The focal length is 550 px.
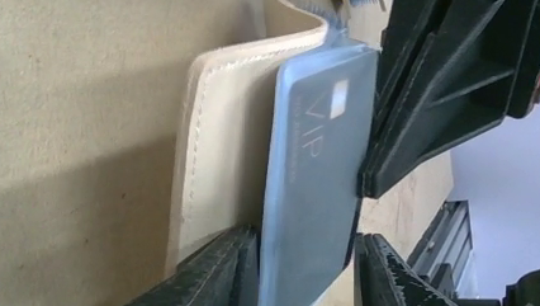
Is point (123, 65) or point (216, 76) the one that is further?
point (123, 65)

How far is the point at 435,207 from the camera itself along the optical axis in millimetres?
601

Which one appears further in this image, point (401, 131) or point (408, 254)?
point (408, 254)

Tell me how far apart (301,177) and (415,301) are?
0.066m

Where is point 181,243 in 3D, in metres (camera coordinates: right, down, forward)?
(-0.020, 0.021, 0.131)

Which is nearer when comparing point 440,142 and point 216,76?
point 216,76

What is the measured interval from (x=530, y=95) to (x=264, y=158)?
12.9 centimetres

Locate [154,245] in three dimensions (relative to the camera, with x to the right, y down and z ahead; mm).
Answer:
(-39, 31, 192)

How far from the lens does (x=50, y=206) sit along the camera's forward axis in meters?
0.157

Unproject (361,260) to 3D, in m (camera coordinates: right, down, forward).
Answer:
(0.021, 0.024, 0.120)

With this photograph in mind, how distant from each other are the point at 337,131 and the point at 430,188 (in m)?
0.448

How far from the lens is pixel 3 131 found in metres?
0.146

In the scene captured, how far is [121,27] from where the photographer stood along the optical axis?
186 mm

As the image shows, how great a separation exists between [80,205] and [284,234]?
0.199 ft

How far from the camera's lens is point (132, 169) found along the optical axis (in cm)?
18.5

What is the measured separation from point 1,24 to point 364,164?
11.4 centimetres

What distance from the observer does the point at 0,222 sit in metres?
0.144

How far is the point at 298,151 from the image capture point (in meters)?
0.147

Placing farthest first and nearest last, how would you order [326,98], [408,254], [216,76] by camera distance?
[408,254] → [326,98] → [216,76]

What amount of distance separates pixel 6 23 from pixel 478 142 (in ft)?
2.264

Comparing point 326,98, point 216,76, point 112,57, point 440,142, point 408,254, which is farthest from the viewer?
point 408,254

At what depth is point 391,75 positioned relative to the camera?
190 mm

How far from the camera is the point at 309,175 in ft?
0.513
